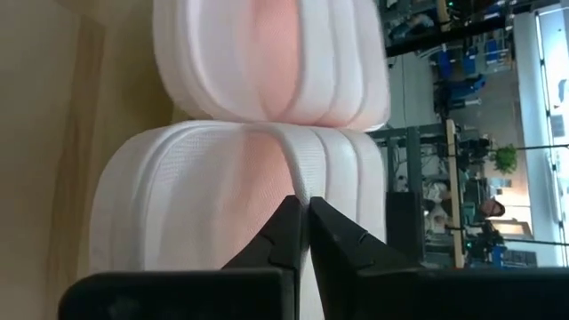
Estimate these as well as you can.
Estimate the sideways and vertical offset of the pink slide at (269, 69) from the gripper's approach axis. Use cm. Shift 1.7 centimetres to the left and 4.7 centimetres up.
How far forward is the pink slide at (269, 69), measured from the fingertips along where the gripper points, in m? Roughly 0.039 metres.
